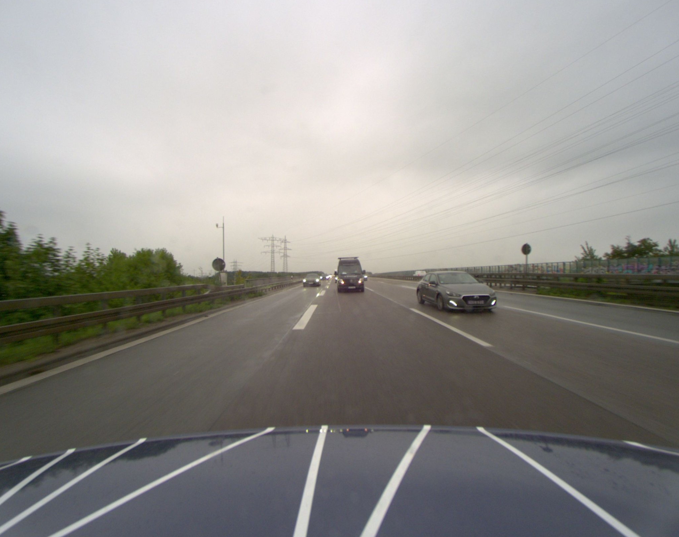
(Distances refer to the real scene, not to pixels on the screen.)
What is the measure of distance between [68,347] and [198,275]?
51.1ft

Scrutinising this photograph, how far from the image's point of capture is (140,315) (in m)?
8.48

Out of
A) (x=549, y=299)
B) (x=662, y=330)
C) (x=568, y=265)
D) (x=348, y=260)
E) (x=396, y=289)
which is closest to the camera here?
(x=662, y=330)

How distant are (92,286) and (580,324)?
17397 mm

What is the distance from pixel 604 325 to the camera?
27.9 ft

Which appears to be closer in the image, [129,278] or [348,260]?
[129,278]

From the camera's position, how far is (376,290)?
25.3 meters

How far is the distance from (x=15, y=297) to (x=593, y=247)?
6093 cm

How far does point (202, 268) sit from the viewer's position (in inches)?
861

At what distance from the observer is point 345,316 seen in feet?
36.0

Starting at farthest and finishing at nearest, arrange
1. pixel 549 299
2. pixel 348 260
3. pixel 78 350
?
pixel 348 260, pixel 549 299, pixel 78 350

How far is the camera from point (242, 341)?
738 cm

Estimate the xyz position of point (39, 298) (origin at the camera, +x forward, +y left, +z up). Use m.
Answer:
(9.29, 9.66, -0.97)

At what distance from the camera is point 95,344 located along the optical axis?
6949mm

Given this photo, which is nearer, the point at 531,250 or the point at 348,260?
the point at 531,250

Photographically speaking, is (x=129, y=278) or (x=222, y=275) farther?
(x=222, y=275)

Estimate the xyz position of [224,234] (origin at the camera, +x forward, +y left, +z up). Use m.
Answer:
(19.90, 7.66, 2.23)

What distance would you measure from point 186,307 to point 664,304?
1656 centimetres

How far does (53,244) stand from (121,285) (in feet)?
10.9

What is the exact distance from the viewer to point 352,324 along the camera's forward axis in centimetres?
944

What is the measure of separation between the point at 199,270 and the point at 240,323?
44.8 ft

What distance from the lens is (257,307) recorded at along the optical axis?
14661mm

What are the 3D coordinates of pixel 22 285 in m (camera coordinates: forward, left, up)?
(9.44, 10.40, -0.54)
